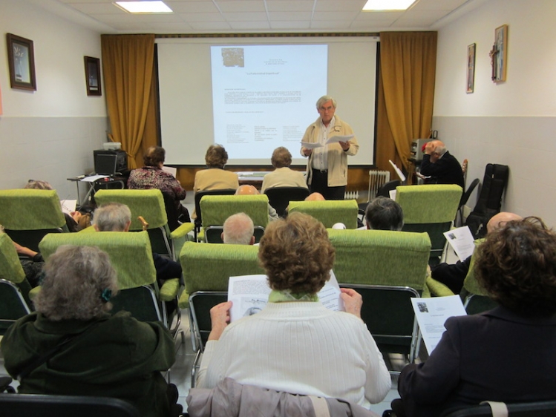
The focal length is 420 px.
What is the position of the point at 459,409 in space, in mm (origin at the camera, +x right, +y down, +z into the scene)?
(410, 457, 962)

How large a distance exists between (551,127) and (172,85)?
17.0ft

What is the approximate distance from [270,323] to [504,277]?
60 centimetres

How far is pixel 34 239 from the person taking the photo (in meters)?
2.97

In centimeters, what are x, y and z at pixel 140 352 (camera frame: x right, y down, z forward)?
(-37, 39, 115)

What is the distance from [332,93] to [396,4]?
5.72ft

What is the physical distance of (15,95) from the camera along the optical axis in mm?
4615

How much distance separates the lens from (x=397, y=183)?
495 centimetres

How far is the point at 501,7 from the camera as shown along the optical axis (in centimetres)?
450

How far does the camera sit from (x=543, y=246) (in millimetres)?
1078

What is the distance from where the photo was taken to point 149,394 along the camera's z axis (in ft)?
4.03

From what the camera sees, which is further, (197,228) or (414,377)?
(197,228)

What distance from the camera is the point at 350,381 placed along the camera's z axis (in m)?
1.08

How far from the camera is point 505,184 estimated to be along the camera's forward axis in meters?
4.44

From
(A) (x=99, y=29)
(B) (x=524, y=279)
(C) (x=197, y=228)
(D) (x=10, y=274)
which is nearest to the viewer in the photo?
(B) (x=524, y=279)

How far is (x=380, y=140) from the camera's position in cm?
677

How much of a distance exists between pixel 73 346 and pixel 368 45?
6.33m

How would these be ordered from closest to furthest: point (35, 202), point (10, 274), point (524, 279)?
point (524, 279) → point (10, 274) → point (35, 202)

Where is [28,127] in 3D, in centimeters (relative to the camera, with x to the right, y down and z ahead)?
(-285, -93, 485)

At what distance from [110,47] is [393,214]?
596 cm

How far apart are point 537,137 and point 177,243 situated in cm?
335

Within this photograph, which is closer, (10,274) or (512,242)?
(512,242)

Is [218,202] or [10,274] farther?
[218,202]
